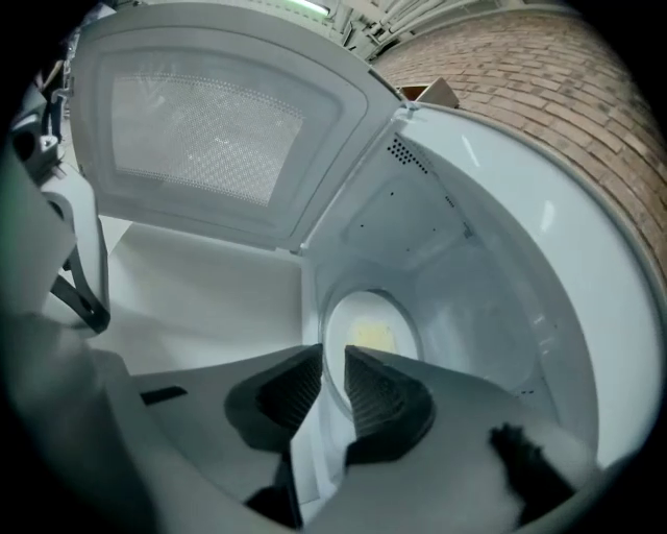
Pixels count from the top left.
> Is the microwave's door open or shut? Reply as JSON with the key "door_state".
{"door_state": "open"}
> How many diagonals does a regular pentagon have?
A regular pentagon has five diagonals.
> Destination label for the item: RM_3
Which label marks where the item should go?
The item should go to the place labelled RM_3.
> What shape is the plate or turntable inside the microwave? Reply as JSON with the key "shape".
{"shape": "round"}
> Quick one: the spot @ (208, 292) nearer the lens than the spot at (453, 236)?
Yes
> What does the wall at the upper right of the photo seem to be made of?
The wall seems to be made of bricks.
